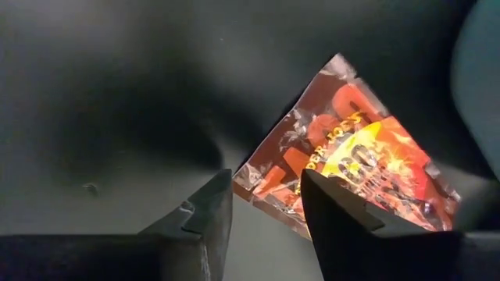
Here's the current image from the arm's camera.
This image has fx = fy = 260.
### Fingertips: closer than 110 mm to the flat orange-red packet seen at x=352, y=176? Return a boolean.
true

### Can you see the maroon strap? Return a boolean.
false

